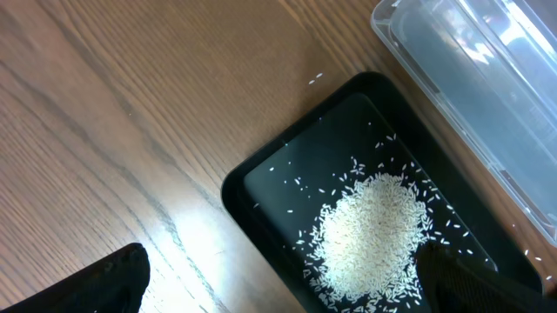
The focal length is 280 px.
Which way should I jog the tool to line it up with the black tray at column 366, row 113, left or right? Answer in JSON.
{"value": "right"}

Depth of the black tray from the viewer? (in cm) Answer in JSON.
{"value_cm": 29}

